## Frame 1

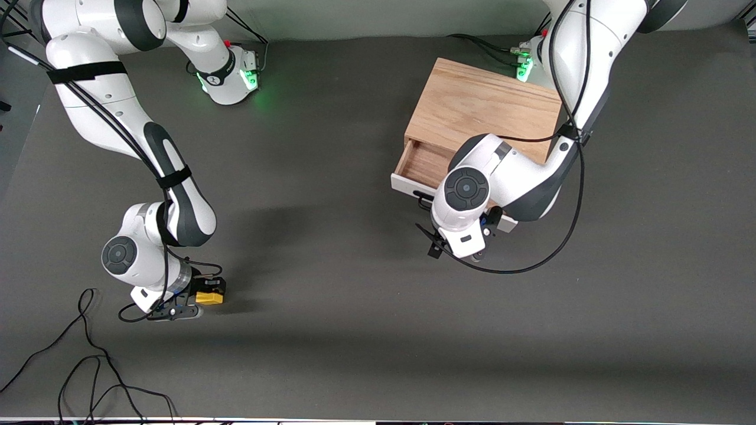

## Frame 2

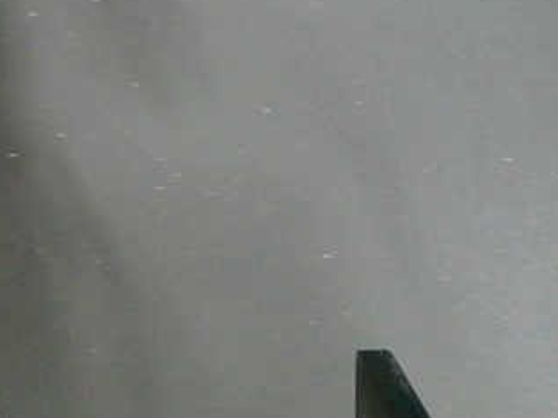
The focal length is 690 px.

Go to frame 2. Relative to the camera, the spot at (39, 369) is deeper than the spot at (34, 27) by 4.4 cm.
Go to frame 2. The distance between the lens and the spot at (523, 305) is 30.5 cm.
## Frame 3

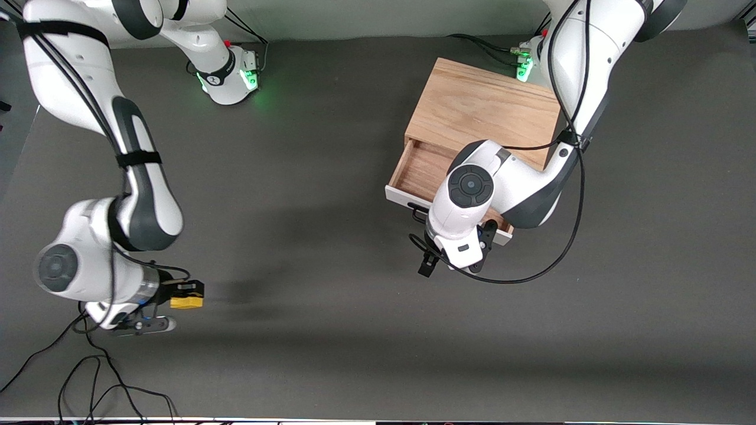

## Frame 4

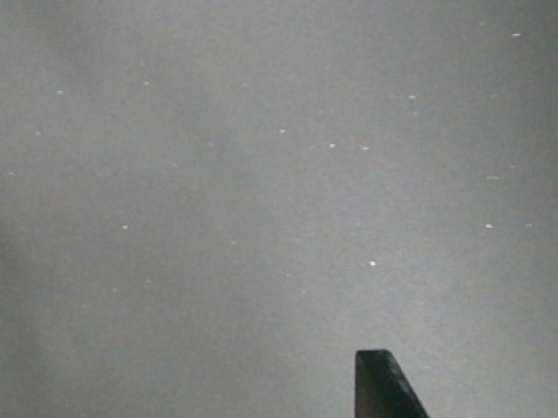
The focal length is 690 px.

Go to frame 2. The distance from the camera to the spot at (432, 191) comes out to 29.0 cm.
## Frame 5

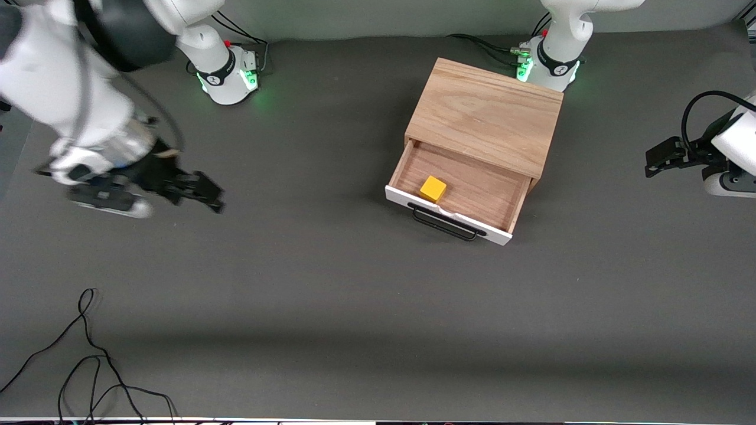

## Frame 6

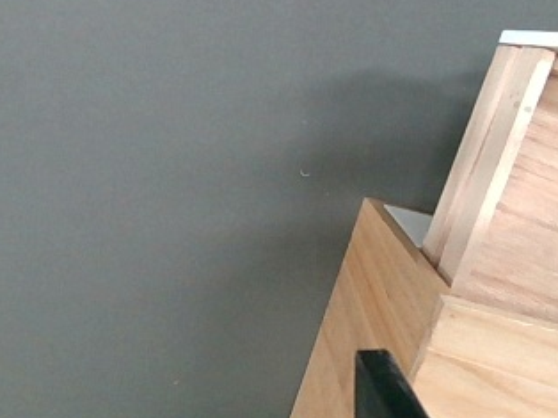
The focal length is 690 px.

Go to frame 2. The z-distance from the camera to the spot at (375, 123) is 28.1 cm.
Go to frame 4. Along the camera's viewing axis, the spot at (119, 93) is 28.9 cm out.
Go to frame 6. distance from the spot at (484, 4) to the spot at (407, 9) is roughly 6.2 cm
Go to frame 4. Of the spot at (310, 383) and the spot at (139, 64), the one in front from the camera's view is the spot at (139, 64).
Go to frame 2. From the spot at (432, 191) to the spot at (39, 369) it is 19.0 cm.
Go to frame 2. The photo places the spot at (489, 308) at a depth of 30.5 cm.
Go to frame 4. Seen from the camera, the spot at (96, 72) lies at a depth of 28.5 cm.
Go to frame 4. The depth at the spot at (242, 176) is 31.2 cm.
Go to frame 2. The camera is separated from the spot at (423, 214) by 29.3 cm.
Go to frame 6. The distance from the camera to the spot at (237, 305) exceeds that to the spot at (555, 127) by 15.9 cm.
